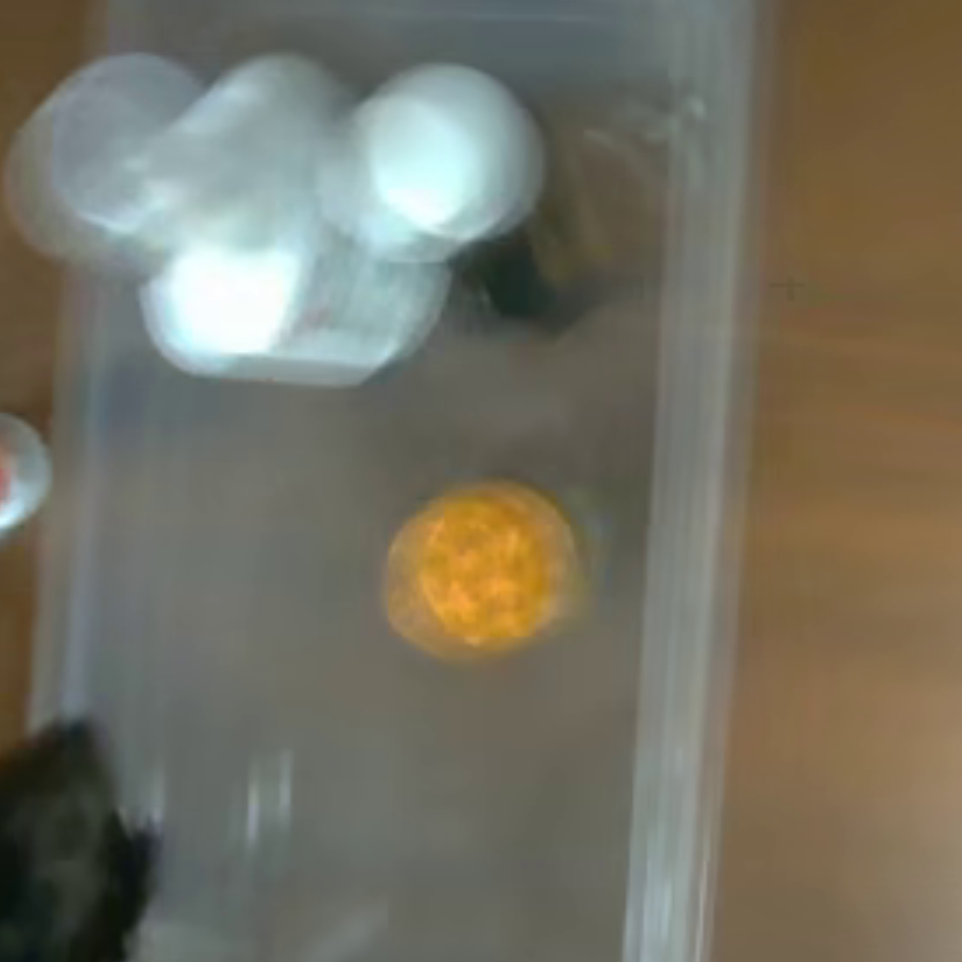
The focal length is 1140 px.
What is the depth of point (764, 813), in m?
0.312
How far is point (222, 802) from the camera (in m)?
0.333
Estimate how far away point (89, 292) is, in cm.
34.4
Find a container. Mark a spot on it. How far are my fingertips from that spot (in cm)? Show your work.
Where the fingertips would meet: at (599, 783), depth ≈ 9.5 cm
Container: at (428, 813), depth ≈ 32.4 cm
Forward = object depth − fingertip depth = 32.4 − 9.5 = 22.9 cm
Right of the fingertips ≈ -5.0 cm
Down from the fingertips ≈ 9.3 cm
Distance = √(forward² + right² + down²) = √(22.9² + (-5.0)² + 9.3²) = 25.2 cm
